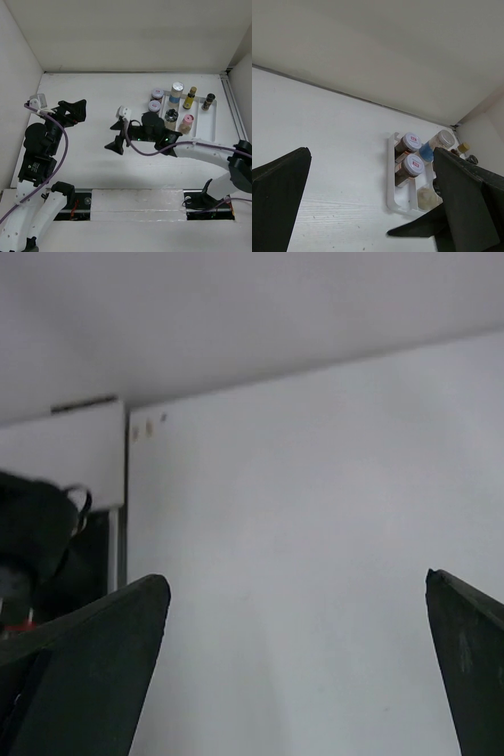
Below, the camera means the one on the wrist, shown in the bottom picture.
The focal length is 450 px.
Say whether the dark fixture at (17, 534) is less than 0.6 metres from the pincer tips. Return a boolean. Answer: True
